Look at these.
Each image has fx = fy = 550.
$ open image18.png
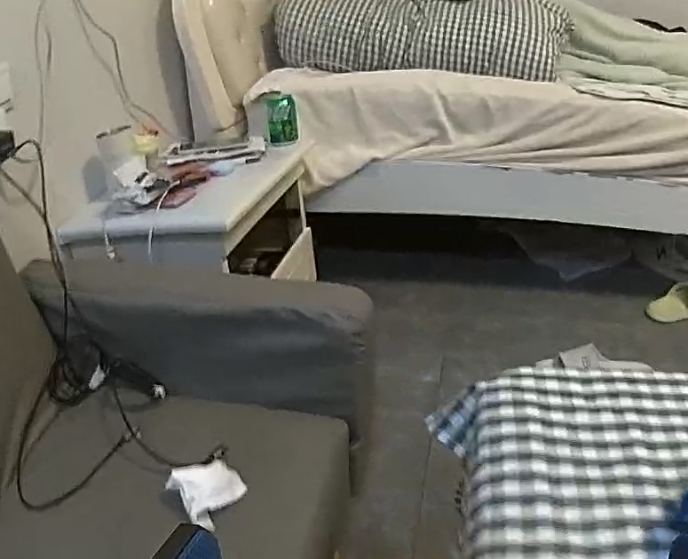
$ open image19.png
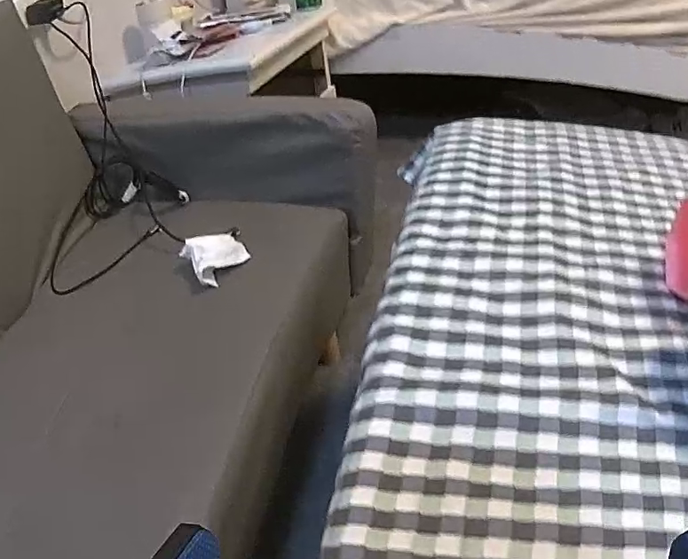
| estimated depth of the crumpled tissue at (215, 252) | 27 inches. |
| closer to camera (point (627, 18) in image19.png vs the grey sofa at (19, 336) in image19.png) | The grey sofa at (19, 336) in image19.png. |
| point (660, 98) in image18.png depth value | 47 inches. |
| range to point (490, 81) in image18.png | 50 inches. |
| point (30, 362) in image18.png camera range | 28 inches. |
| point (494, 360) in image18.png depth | 48 inches. |
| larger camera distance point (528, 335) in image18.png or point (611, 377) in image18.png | Point (528, 335) in image18.png. |
